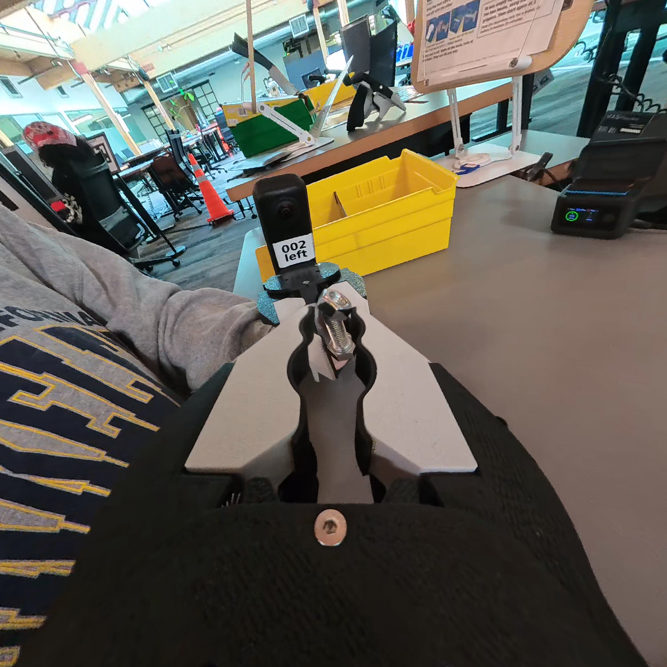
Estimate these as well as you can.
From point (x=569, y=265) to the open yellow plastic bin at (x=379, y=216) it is 23.4 cm.
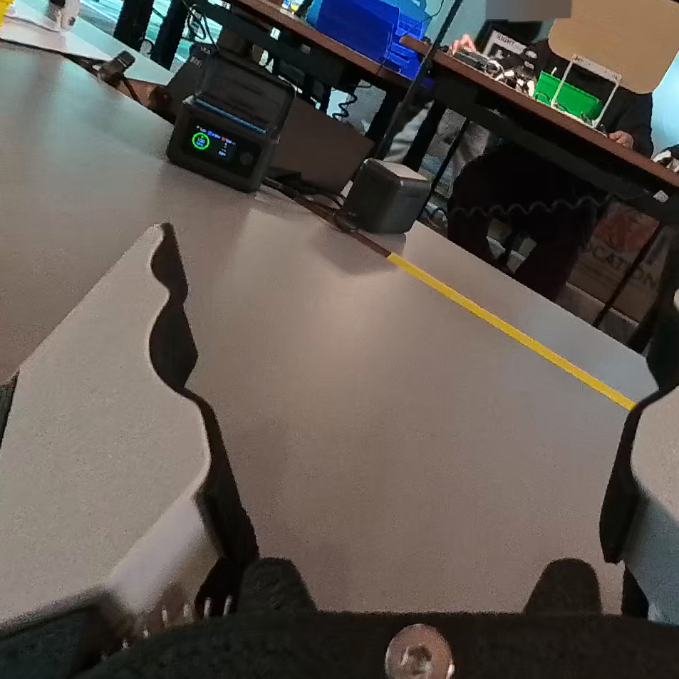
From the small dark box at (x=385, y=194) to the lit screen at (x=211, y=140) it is 15.5 cm.
